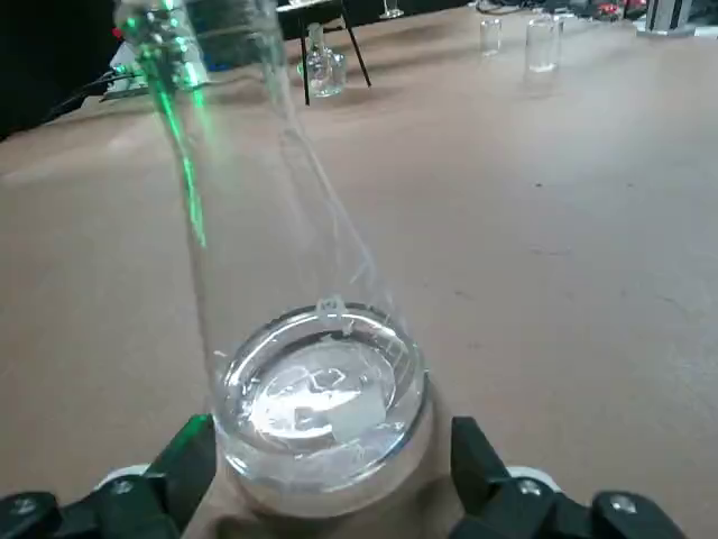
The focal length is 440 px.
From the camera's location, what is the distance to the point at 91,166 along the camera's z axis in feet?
1.86

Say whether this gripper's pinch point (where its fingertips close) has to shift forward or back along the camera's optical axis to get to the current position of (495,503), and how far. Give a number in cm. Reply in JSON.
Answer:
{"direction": "back", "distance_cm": 6.3}

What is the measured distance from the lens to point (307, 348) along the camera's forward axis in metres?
0.17

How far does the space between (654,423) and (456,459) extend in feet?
0.25

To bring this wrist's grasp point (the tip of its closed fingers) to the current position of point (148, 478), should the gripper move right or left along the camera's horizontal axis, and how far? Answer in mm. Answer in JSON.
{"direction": "left", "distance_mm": 44}

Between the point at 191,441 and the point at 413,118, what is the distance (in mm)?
455

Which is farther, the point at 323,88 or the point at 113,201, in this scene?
the point at 323,88

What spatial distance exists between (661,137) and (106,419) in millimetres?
422

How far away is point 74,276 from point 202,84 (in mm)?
218

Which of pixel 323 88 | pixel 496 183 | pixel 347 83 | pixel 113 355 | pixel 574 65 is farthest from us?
pixel 347 83

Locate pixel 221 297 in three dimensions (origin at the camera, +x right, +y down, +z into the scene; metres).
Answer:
(-0.080, 0.015, 0.251)

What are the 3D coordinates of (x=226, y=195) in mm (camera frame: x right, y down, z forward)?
(-77, -43, 250)

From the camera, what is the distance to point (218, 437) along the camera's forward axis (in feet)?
0.50

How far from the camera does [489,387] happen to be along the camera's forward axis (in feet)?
0.57

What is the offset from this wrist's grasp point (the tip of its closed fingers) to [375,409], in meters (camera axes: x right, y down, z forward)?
(0.014, -0.007, -0.007)

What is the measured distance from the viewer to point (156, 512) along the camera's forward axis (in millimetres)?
89

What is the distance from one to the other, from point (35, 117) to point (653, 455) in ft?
3.92

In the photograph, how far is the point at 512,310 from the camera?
8.17 inches

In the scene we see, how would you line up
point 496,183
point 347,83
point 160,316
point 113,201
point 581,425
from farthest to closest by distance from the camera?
point 347,83, point 113,201, point 496,183, point 160,316, point 581,425

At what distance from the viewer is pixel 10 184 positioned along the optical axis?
0.56 m

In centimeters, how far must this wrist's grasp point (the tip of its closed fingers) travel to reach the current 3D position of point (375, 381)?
2.1

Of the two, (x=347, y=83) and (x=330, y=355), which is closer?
(x=330, y=355)

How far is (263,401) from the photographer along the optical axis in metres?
0.15

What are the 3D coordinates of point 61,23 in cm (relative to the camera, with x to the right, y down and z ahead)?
(-70.6, -58.6, 101.9)

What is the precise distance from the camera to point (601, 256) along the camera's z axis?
0.23m

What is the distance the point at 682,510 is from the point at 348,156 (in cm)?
36.9
